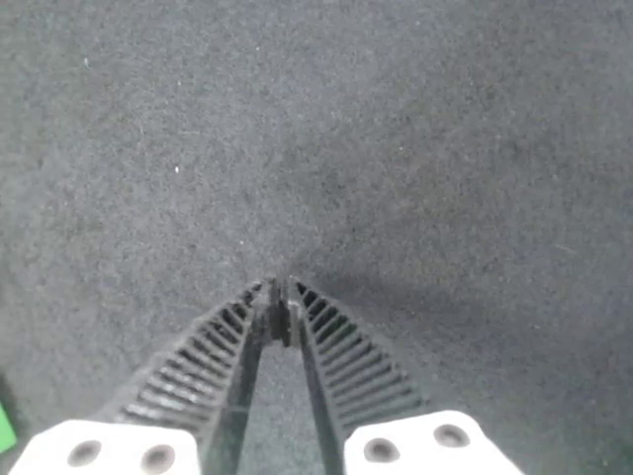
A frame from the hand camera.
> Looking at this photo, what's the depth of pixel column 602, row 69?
12.0 cm.
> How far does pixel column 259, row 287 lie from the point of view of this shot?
12.3 cm.
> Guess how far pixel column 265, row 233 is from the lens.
13.6 cm.
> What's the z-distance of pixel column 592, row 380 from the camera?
12.0 cm.
